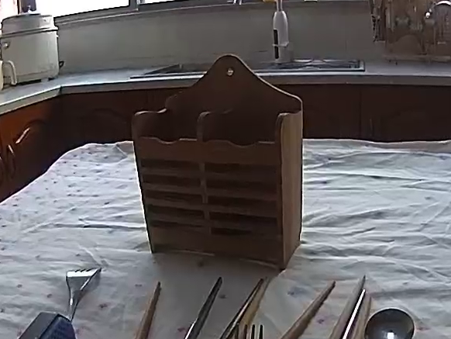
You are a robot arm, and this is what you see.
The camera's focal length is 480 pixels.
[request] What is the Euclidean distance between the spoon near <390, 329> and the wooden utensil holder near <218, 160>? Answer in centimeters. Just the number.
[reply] 20.4
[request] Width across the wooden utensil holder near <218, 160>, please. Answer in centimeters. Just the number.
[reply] 15.5
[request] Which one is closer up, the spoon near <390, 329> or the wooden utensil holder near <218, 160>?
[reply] spoon
